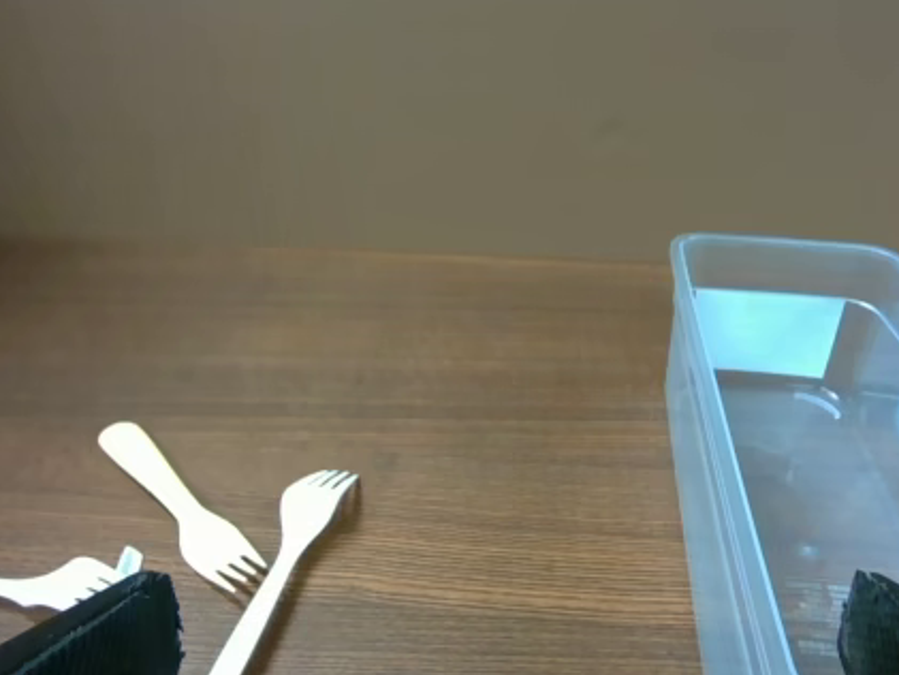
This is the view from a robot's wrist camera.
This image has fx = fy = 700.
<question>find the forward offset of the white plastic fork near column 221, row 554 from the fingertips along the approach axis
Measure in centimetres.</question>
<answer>The white plastic fork near column 221, row 554 is 17.0 cm ahead.</answer>
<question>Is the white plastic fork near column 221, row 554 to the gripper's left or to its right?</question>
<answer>Left!</answer>
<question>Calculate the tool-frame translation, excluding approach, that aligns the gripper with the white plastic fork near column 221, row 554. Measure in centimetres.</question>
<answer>Move the gripper 13.2 cm left and 14.3 cm down.</answer>
